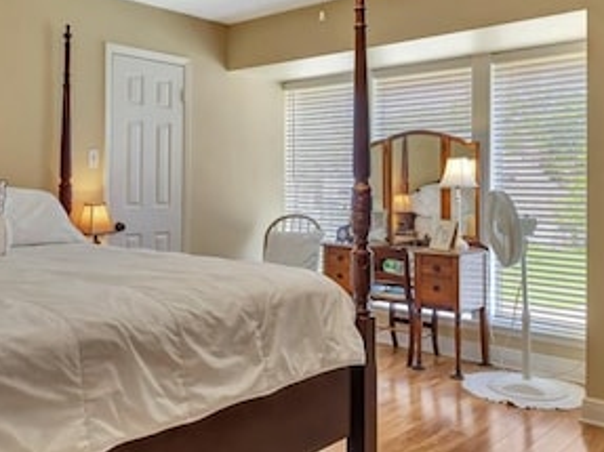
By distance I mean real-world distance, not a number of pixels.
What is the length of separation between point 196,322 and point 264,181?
11.8 ft

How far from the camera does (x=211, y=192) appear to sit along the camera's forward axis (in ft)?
15.8

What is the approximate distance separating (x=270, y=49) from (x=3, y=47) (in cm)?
185

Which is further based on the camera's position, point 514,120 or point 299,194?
point 299,194

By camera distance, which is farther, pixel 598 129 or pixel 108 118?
pixel 108 118

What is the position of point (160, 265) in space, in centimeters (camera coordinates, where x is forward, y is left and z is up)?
(235, 53, -15)

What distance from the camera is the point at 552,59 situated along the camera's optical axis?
399 cm

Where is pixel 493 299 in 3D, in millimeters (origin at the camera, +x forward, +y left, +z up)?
(4300, -1230, -471)

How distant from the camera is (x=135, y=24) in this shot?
13.8 feet

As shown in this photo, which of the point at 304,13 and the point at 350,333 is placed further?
the point at 304,13

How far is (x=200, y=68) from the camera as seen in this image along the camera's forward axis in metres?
4.67

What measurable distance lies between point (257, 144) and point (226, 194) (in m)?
0.54

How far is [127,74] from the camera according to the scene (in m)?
4.17

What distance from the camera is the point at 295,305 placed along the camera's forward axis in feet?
6.79

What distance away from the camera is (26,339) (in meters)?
1.36

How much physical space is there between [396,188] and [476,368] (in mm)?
1325

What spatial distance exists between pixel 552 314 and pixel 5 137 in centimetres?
346

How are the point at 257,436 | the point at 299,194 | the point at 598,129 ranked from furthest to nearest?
the point at 299,194, the point at 598,129, the point at 257,436

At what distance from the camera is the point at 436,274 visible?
3.99 meters

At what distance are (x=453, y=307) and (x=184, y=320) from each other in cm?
253

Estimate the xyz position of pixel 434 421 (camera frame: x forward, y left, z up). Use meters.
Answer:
(3.15, -0.62, -0.93)

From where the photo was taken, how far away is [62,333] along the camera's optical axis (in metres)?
1.43

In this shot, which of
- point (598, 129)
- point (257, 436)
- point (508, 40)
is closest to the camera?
point (257, 436)
